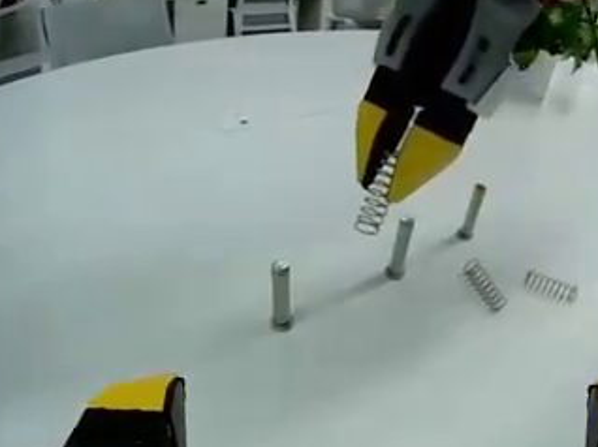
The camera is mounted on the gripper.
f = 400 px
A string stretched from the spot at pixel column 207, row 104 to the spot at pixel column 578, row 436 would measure 65.1 cm.
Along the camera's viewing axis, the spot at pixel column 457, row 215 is 40.2 cm out.
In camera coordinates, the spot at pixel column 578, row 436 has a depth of 19.3 cm.
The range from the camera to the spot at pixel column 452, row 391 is 23.7 cm.
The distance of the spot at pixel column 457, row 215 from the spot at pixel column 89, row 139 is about 51.6 cm.
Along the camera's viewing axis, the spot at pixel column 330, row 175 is 45.7 cm out.
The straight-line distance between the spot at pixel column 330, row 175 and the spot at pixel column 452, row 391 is 28.6 cm.
